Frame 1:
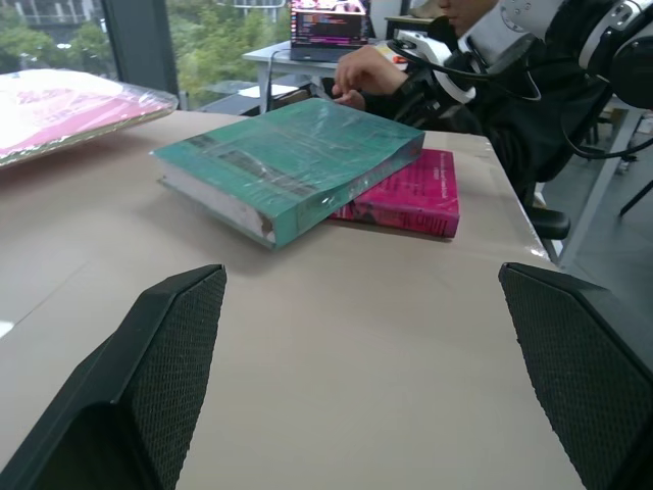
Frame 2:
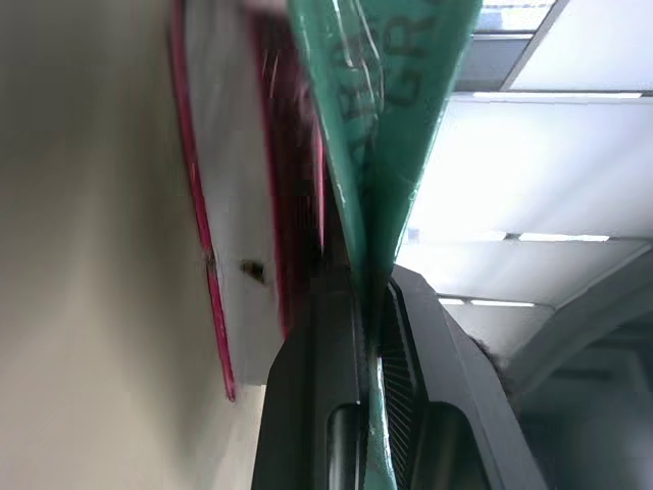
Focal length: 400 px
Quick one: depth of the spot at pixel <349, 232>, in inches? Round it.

3

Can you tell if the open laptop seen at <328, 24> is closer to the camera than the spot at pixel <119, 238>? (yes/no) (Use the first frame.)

No.

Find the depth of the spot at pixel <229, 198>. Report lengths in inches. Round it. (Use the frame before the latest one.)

13

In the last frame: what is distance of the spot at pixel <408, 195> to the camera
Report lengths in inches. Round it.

3

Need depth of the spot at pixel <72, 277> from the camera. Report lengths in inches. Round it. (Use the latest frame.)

3

